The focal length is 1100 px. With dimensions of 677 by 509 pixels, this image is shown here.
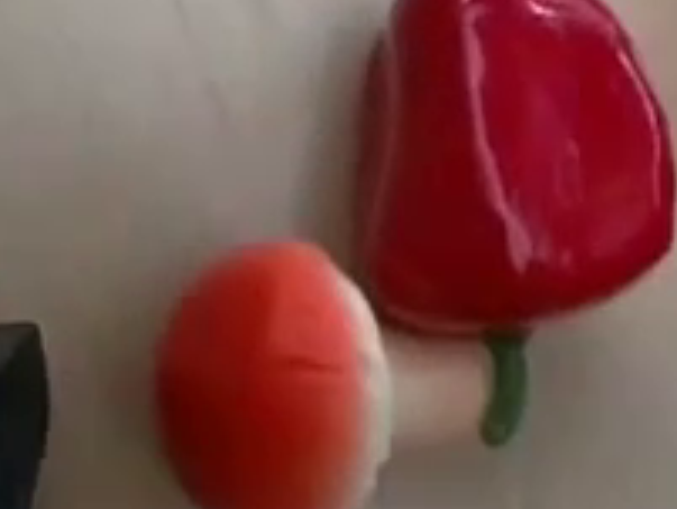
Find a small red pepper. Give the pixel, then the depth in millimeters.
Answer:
[517, 146], 101 millimeters

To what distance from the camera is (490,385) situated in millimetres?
117

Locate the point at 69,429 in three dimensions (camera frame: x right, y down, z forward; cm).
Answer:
(-2.8, 1.8, 11.3)

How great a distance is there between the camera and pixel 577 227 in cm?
10.3

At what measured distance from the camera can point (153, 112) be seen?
115mm

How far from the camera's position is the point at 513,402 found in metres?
0.12

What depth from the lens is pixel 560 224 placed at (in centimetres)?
10.2

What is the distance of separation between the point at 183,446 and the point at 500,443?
0.122 ft

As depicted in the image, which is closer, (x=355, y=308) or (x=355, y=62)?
(x=355, y=308)

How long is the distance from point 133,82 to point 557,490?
2.56 inches

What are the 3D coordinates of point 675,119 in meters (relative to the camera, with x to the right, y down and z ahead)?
(0.039, -0.016, 0.129)

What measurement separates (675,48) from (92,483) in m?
0.08

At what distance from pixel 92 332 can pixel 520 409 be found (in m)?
0.05

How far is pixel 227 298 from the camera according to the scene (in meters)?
0.10

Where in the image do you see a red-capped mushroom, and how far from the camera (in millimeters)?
[284,396], 95 millimeters

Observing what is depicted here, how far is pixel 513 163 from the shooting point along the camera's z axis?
10.1 cm

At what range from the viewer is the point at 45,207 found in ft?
0.37
